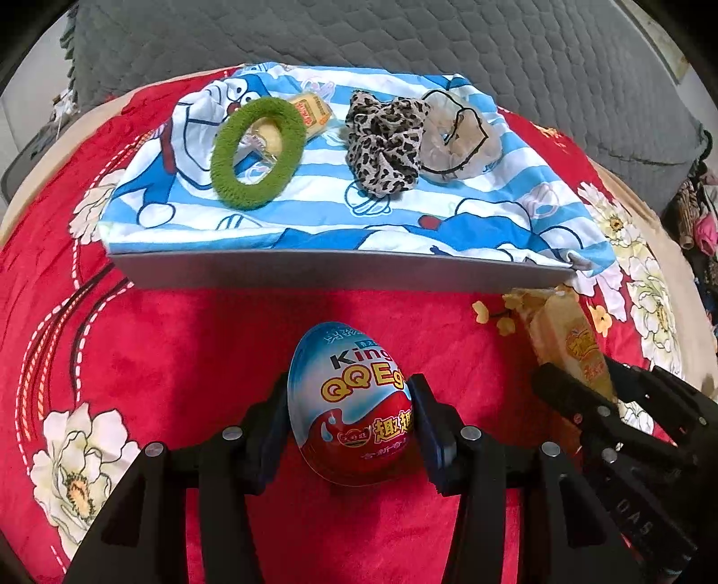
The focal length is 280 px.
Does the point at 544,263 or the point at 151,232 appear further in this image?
the point at 544,263

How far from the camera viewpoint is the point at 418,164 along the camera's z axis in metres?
0.17

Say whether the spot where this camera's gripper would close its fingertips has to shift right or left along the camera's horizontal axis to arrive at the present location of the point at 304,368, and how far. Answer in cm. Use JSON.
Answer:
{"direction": "left", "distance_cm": 1.8}

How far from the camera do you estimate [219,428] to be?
0.11 metres

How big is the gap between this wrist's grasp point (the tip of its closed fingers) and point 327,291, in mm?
53

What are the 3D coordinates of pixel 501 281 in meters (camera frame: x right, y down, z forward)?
(0.092, -0.016, 0.156)

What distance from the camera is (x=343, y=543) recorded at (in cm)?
9.6

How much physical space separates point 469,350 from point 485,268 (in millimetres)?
47

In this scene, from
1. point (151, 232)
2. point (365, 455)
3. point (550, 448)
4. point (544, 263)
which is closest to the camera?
point (550, 448)

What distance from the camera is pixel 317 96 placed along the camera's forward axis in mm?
190

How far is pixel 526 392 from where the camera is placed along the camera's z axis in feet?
0.46

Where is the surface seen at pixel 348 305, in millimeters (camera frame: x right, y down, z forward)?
(-3, -1, 153)

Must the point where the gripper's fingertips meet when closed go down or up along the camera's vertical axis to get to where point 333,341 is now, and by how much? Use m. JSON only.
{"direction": "up", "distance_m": 0.022}

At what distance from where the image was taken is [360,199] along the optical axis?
7.34 inches

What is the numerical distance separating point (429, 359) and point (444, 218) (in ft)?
0.35

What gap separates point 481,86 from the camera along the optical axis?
387 mm

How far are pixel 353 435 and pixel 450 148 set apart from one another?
0.709 feet

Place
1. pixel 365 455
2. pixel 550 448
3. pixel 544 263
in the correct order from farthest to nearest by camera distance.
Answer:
pixel 544 263
pixel 365 455
pixel 550 448

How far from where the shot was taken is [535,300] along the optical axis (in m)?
0.14

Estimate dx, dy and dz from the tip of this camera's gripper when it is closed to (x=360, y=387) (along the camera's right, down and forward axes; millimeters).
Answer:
(2, -8, -38)

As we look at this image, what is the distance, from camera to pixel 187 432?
4.32 inches

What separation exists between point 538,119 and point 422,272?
64.0cm

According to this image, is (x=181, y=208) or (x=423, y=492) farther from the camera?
(x=181, y=208)

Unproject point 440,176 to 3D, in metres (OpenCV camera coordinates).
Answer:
(0.066, -0.101, 0.190)

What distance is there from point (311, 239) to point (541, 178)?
0.19 m

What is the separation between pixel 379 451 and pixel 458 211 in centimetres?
18.0

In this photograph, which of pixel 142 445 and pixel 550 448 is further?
pixel 142 445
